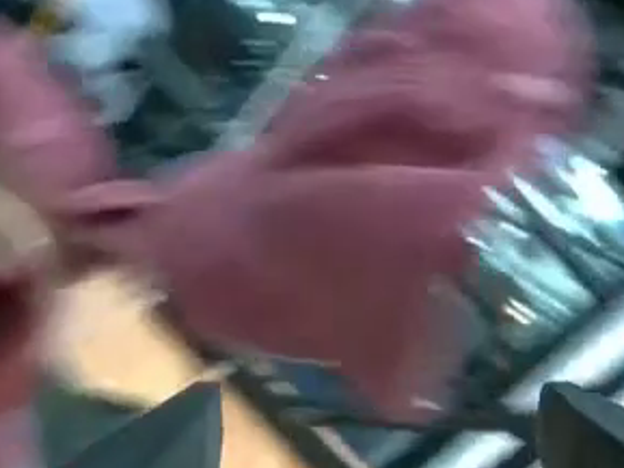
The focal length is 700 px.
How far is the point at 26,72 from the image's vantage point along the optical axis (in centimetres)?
48.0

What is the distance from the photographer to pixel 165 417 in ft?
0.282

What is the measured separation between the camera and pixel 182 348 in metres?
0.755

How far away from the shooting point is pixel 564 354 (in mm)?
799

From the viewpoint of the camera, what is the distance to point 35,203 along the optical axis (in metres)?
0.465

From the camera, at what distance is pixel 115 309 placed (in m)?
0.681

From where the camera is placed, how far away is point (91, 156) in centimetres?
48.3

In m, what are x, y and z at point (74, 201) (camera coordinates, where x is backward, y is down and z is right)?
(-0.462, -0.021, -0.157)

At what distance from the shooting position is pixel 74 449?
329 millimetres

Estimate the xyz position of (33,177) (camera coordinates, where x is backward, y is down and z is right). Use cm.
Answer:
(-46.2, -3.7, -18.5)

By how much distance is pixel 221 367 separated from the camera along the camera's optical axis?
0.808m

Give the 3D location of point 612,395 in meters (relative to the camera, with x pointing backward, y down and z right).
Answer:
(-0.774, 0.181, 0.335)
